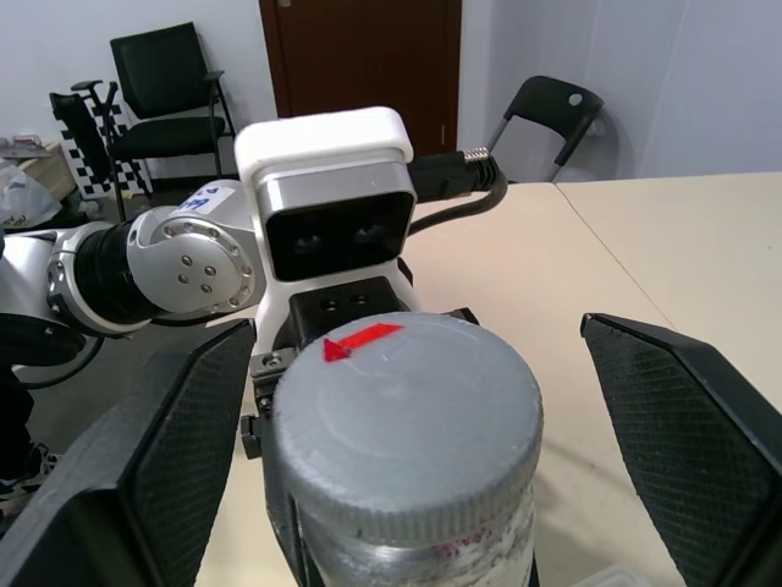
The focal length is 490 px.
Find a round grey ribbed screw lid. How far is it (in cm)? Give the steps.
Location: (408, 439)
Endpoints: (275, 429), (540, 429)
Apparent size = 540 − 275 = 265 px
True size ≈ 4.2 cm
Depth = focal length × true size ÷ apparent size = 490 × 4.2 ÷ 265 = 7.8 cm
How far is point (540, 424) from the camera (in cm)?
7.5
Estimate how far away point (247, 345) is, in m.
0.090
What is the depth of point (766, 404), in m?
0.064
